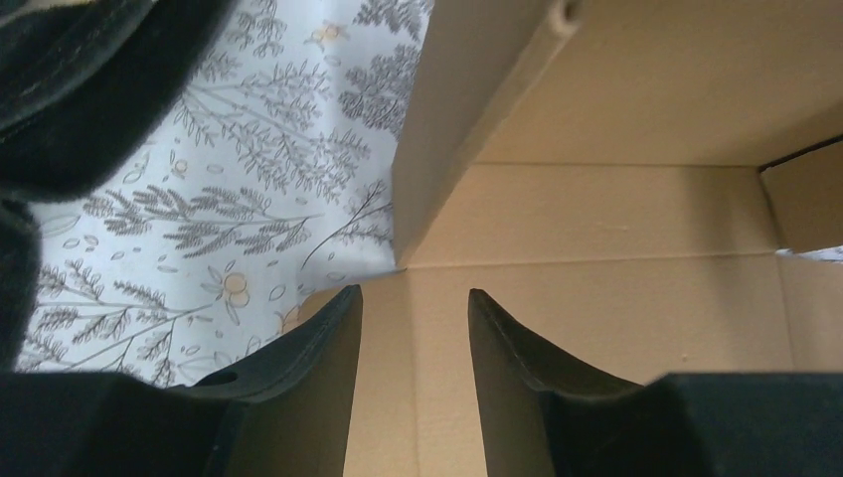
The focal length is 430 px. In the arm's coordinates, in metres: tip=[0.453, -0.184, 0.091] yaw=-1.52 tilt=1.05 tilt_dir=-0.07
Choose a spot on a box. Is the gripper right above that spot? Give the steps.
Box: at (587, 204)
Going straight down, the gripper lands at: (388, 302)
Offset right in the picture ≈ 0.119 m
Offset up in the picture ≈ 0.059 m
Picture right, in the arm's axes = (cos(yaw), sin(yaw)) = (cos(-1.52), sin(-1.52)) = (0.051, -0.999)
Picture up, in the arm's axes = (-sin(yaw), cos(yaw)) = (0.999, 0.051)
Move = offset right × picture right + offset up × picture up = 0.119 × (0.051, -0.999) + 0.059 × (0.999, 0.051) = (0.065, -0.116) m
Goal = tip + move = (0.453, -0.184) + (0.065, -0.116) = (0.518, -0.300) m
Distance to move = √(0.065² + (-0.116)²) = 0.133 m
Lined up (within 0.02 m)? 0.133 ≥ 0.02, so no
